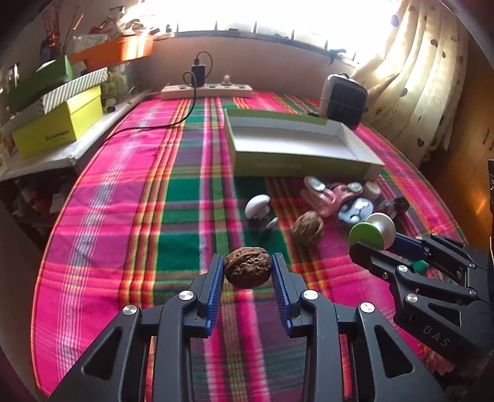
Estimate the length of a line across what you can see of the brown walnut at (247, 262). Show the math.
Real size ≈ 2.6 cm
Edge pixels: (247, 246), (247, 288)
Apparent size = 288 - 246 = 42 px
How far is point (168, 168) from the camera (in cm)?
21.8
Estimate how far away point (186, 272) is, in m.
0.138
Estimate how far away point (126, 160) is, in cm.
22.3
